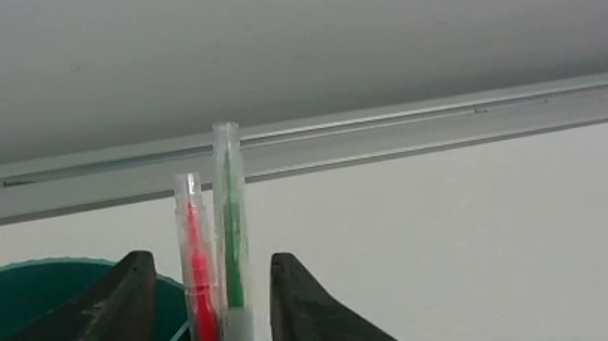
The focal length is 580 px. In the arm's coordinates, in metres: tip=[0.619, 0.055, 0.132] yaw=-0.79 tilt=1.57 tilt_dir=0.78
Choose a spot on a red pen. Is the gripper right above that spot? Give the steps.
Red pen: at (192, 230)
Going straight down, the gripper lands at: (210, 280)
Offset right in the image ≈ -0.005 m
Offset up in the image ≈ 0.012 m
Image right, in the arm's axes = (cos(yaw), sin(yaw)) = (cos(-0.79), sin(-0.79)) = (0.704, -0.710)
Image up, in the arm's axes = (-sin(yaw), cos(yaw)) = (0.710, 0.704)
Move = offset right × image right + offset up × image up = -0.005 × (0.704, -0.710) + 0.012 × (0.710, 0.704) = (0.005, 0.012) m
Goal = tip + move = (0.619, 0.055) + (0.005, 0.012) = (0.624, 0.067) m
Length of the move = √(0.005² + 0.012²) = 0.013 m
Lined up (within 0.02 m)? 0.013 < 0.02, so yes
